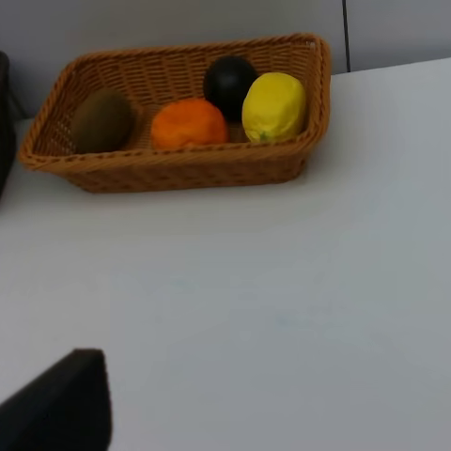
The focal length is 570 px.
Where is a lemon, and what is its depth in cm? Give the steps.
Location: (274, 103)
Opposite edges: (242, 107), (305, 107)
Size in the image = 305 - 242 = 63 px
Physical size ~ 6.1 cm
Distance from the camera = focal length * physical size / size in the image = 570 * 6.1 / 63 = 55.2 cm
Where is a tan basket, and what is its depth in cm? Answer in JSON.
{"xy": [155, 77], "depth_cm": 66.3}
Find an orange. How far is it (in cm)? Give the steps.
Location: (187, 122)
Opposite edges: (151, 127), (223, 119)
Size in the image = sqrt((223 - 151)**2 + (127 - 119)**2) = 72 px
Physical size ~ 7.0 cm
Distance from the camera = focal length * physical size / size in the image = 570 * 7.0 / 72 = 55.4 cm
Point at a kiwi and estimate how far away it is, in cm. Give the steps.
Location: (103, 119)
Opposite edges: (71, 122), (133, 118)
Size in the image = sqrt((133 - 71)**2 + (122 - 118)**2) = 62 px
Physical size ~ 6.7 cm
Distance from the camera = focal length * physical size / size in the image = 570 * 6.7 / 62 = 61.6 cm
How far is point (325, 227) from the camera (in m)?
0.510
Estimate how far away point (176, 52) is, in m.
0.641
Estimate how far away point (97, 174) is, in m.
0.537
